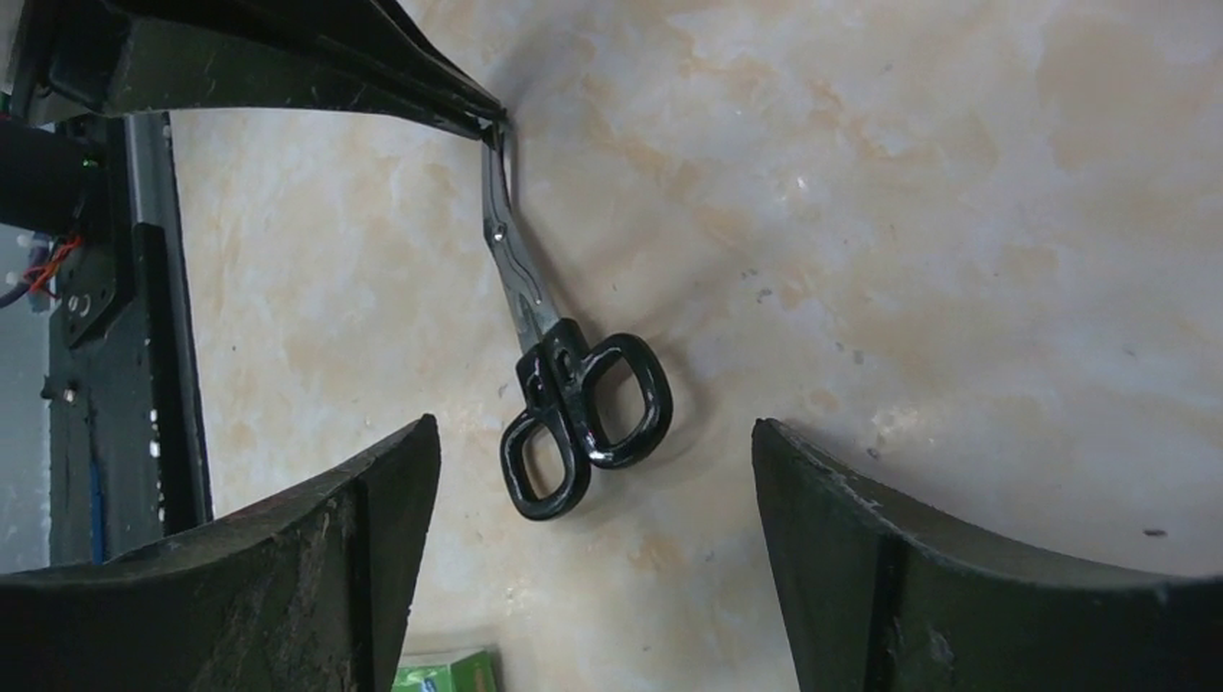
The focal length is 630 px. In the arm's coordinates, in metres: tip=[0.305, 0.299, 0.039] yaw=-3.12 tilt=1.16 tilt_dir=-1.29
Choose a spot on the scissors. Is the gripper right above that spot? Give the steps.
Scissors: pixel (563, 366)
Going straight down, the gripper lands at: (626, 440)
Gap right in the picture ≈ -0.021 m
Gap up in the picture ≈ 0.021 m
Picture right, in the arm's axes = (cos(yaw), sin(yaw)) = (cos(-3.12), sin(-3.12)) = (-1.000, -0.022)
Picture up, in the arm's axes = (-sin(yaw), cos(yaw)) = (0.022, -1.000)
Move = gap right * picture right + gap up * picture up = -0.021 * (-1.000, -0.022) + 0.021 * (0.022, -1.000) = (0.021, -0.021) m
Goal = tip + move = (0.305, 0.299) + (0.021, -0.021) = (0.326, 0.278) m
Distance to move = sqrt(0.021^2 + (-0.021)^2) = 0.030 m
Lined up (within 0.02 m)? 0.030 >= 0.02, so no
